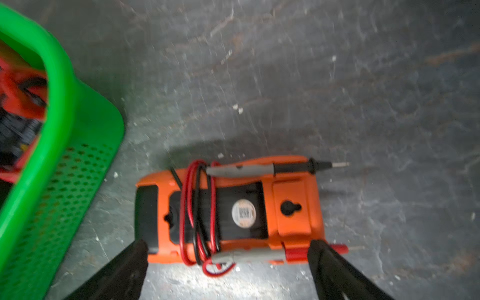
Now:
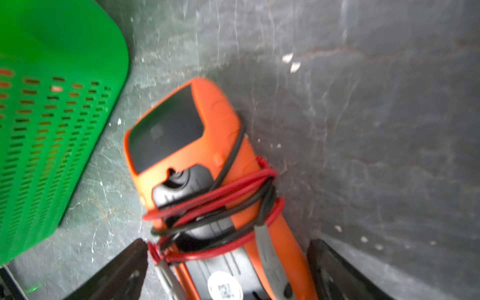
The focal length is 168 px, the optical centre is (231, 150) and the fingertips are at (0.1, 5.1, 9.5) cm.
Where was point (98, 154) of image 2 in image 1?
[92, 211]
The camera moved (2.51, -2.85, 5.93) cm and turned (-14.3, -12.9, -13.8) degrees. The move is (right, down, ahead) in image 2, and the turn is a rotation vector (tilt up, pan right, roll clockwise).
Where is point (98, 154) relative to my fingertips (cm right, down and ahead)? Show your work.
Same point in image 1: (92, 211)
Lens distortion: small
Without the rotation = (92, 211) rotated by (14.3, 12.9, 13.8) degrees = (146, 137)
Parallax in x = 146 − 98 = 48 px
Pixels from centre = 146 − 231 = -85 px
Depth = (focal length × move right − pixels from centre × move ahead) / parallax = (168 × 2.51 − (-85) × 5.93) / 48 = (421.68 − (-504.05)) / 48 = 925.73 / 48 = 19.3 cm
Right of the camera = (x − centre x) × depth / focal length = (98 − 231) × 19.3 / 168 = -15.3 cm
Down from the camera = (y − centre y) × depth / focal length = (154 − 150) × 19.3 / 168 = 0.5 cm
Offset = (right, down, depth) − fingertips = (-15.3, 0.5, 19.3) − (0.1, 5.1, 9.5) = (-15.4, -4.6, 9.8) cm
If I closed now, would that point be between the fingertips? no
